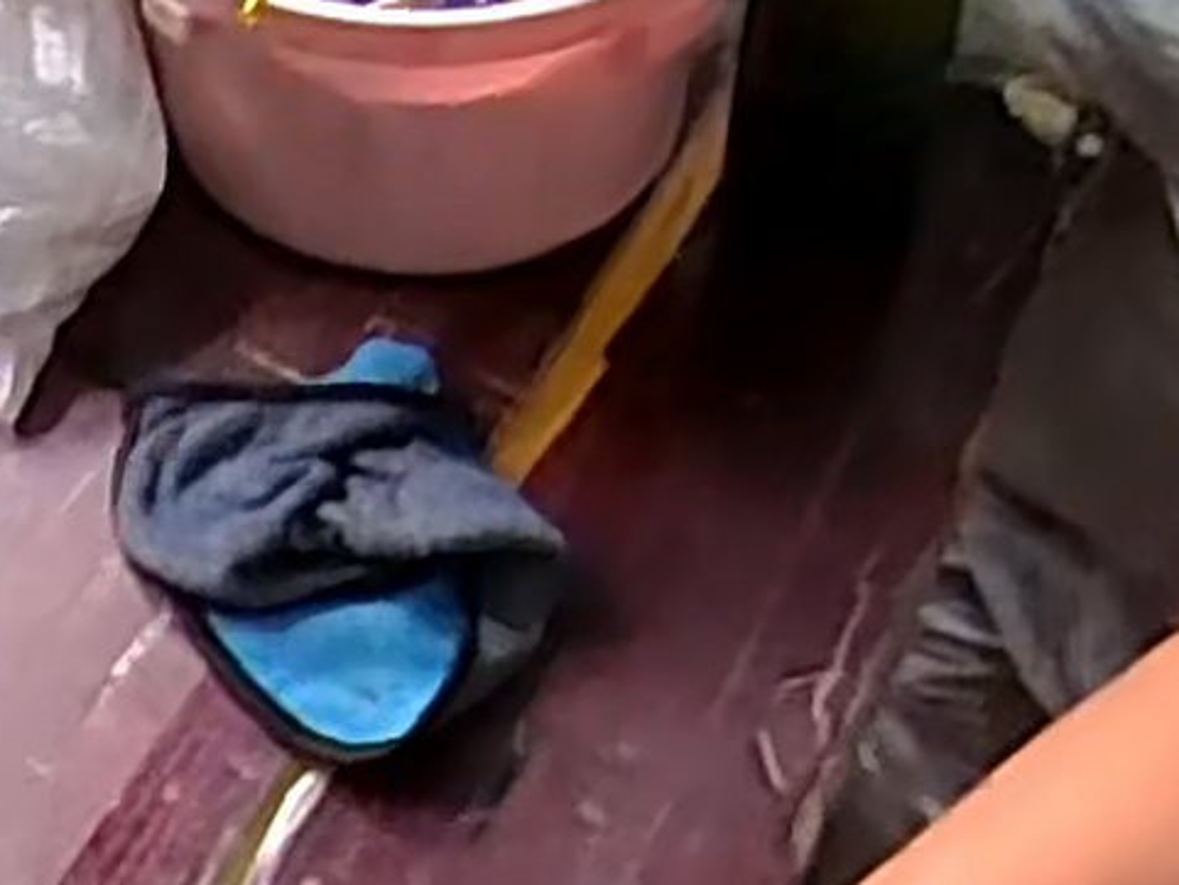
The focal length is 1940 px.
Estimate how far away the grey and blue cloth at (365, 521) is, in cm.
59.0
